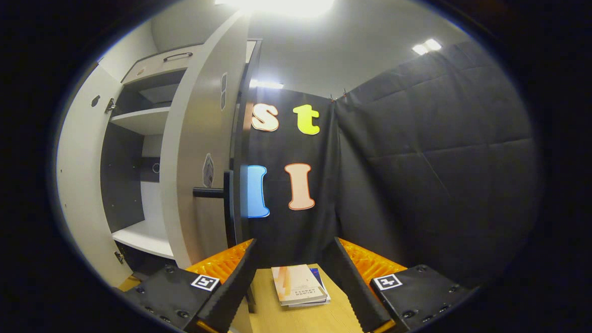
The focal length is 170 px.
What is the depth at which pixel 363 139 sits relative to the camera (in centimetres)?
89.5

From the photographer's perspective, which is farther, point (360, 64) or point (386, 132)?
point (360, 64)

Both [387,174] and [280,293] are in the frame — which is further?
[387,174]

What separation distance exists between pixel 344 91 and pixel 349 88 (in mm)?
87

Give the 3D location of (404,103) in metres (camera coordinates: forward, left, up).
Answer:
(0.618, -0.548, 0.371)

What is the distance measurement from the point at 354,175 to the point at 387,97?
22.72 inches

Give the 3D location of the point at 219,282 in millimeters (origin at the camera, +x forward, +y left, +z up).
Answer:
(61, 45, -76)

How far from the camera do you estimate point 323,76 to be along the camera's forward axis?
50.40 inches

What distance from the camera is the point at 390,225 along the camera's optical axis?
0.669 metres

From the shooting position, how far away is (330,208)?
40.28 inches

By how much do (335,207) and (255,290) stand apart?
2.518 feet

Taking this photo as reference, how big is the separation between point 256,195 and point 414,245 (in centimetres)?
85.1

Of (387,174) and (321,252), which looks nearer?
(387,174)

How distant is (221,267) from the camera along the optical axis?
0.084 meters

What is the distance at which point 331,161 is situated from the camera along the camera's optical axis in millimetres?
1083

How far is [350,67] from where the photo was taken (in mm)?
1241

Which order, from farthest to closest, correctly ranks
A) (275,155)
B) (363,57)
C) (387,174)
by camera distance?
1. (363,57)
2. (275,155)
3. (387,174)

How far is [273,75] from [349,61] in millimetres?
795

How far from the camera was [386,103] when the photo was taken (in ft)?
2.392

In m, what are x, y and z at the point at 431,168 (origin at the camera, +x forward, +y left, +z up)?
(0.497, -0.572, -0.003)

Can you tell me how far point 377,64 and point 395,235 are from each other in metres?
1.674

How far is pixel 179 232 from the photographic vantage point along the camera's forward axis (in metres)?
0.100

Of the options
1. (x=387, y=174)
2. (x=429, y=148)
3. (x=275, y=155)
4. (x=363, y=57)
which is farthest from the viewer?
(x=363, y=57)
